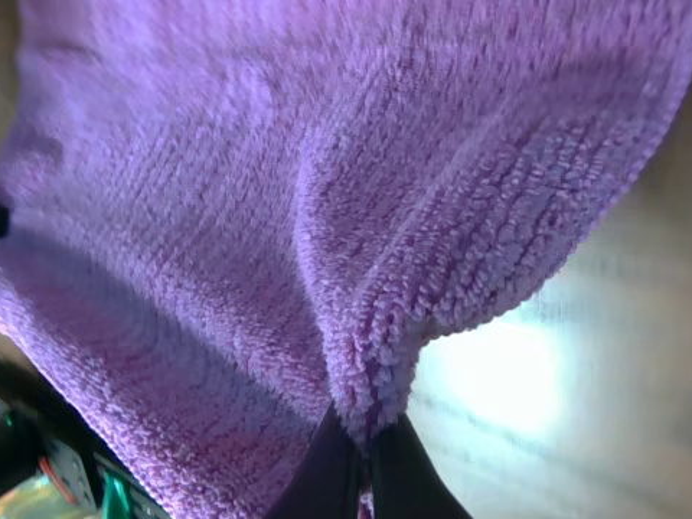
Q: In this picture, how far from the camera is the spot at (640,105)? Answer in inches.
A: Approximately 4.4 in.
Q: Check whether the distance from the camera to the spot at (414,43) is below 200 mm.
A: Yep.
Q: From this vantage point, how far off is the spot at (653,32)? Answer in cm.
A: Approximately 11.1 cm.
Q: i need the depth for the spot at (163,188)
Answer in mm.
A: Approximately 214 mm.
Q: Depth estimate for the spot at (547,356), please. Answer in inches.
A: Approximately 6.3 in.
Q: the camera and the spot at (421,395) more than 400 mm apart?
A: Nope.
